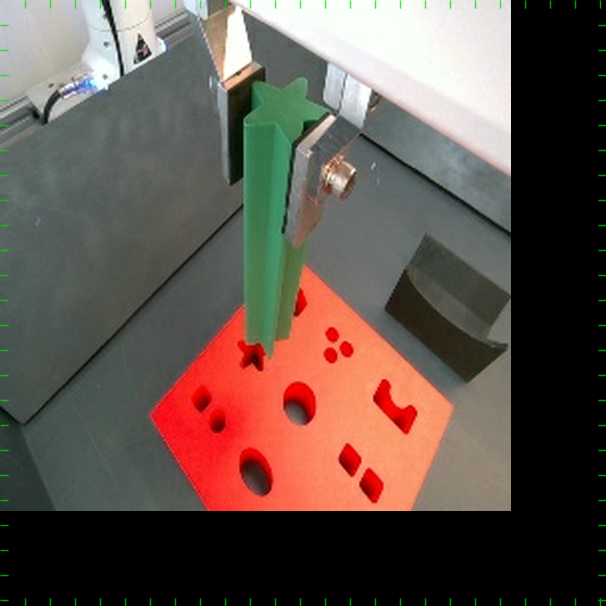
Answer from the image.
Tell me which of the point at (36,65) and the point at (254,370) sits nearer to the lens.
the point at (254,370)

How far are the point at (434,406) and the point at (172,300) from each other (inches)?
13.1 in

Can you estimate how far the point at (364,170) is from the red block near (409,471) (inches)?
15.3 in

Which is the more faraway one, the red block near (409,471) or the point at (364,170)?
the point at (364,170)

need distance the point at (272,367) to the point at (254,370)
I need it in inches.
0.8 in

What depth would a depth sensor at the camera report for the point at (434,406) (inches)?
12.9 in

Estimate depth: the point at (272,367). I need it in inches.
13.7 in

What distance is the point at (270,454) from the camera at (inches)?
12.1 in

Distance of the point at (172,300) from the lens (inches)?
17.5 in

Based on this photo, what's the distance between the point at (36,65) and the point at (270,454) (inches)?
32.0 in

